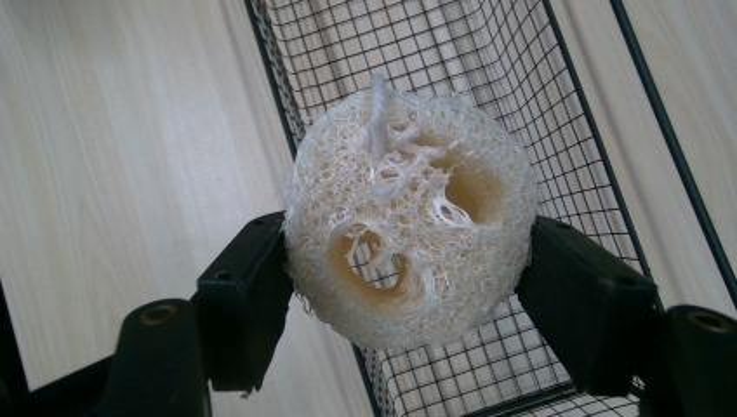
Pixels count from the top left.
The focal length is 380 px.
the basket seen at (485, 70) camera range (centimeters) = 26.8
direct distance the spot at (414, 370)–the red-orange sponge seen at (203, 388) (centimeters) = Not in frame
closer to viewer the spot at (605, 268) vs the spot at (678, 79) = spot at (605, 268)
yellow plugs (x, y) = No yellow plugs in view
